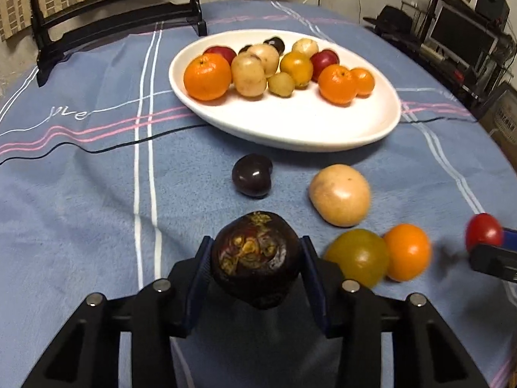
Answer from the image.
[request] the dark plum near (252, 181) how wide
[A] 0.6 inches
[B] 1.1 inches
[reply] B
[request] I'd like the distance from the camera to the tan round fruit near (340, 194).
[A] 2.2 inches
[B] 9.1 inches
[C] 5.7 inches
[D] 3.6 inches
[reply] C
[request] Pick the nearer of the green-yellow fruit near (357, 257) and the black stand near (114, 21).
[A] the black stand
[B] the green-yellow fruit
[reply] B
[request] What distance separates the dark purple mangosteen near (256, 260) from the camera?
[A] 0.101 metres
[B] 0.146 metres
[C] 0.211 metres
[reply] A
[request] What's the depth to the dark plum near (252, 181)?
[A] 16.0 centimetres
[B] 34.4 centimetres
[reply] A
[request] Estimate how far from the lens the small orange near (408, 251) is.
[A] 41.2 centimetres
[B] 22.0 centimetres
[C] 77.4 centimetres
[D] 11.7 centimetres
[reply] D
